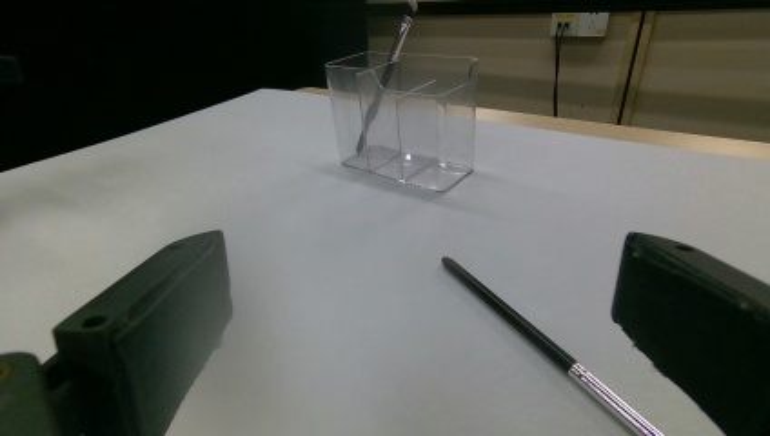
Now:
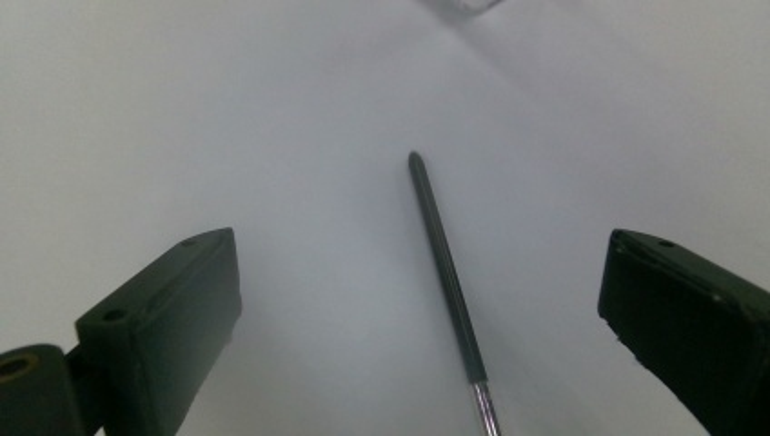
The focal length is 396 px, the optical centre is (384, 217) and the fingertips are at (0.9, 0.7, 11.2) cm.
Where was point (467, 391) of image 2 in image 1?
[564, 377]
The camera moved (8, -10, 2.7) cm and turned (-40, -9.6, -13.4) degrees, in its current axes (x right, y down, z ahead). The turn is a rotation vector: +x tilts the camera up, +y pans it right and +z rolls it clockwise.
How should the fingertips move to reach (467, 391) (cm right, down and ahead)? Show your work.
Match in image 1: (564, 377)
Lens distortion: small
With the camera's turn undone = (564, 377) rotated by (40, 9.6, 13.4) degrees = (627, 139)
Parallax in y = 139 - 391 = -252 px
Pixels from centre = 139 - 217 = -78 px
Depth = (focal length * move down - pixels from centre * move ahead) / parallax = (396 * (-10) - (-78) * 2.7) / (-252) = (-3960 - (-210.6)) / (-252) = -3749.4 / (-252) = 14.9 cm
Right of the camera = (x - centre x) * depth / focal length = (467 - 384) * 14.9 / 396 = 3.1 cm
Down from the camera = (y - centre y) * depth / focal length = (391 - 217) * 14.9 / 396 = 6.5 cm
Offset = (right, down, depth) - fingertips = (3.1, 6.5, 14.9) - (0.9, 0.7, 11.2) = (2.2, 5.8, 3.7) cm
Between the fingers? no
